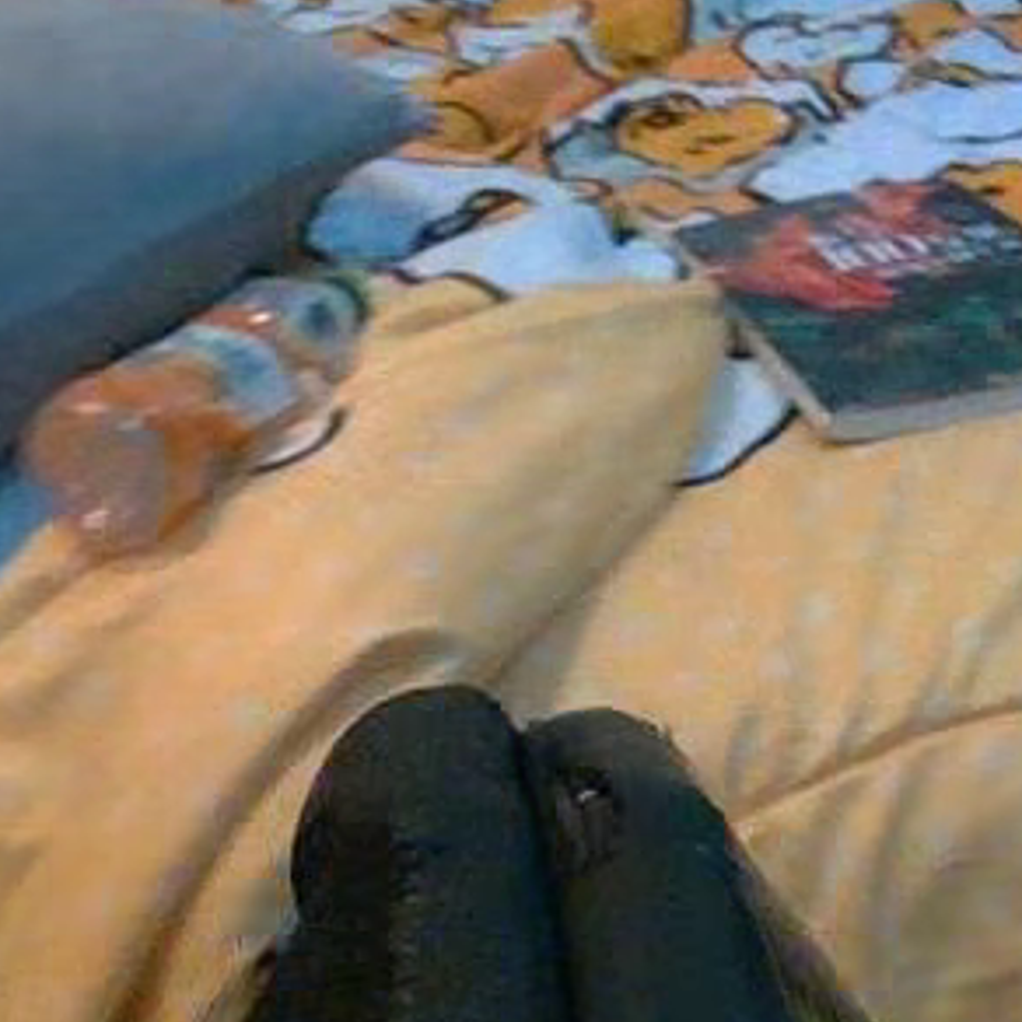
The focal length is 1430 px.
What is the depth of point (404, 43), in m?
1.07
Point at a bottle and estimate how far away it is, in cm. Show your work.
Pixel: (152, 435)
Edges: (167, 337), (250, 462)
Size in the image = sqrt((250 - 167)**2 + (462 - 337)**2) = 150 px
Physical size ~ 5.2 cm
Depth = focal length * physical size / size in the image = 1430 * 5.2 / 150 = 49.6 cm
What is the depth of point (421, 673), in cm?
41.1
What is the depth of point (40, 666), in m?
0.46
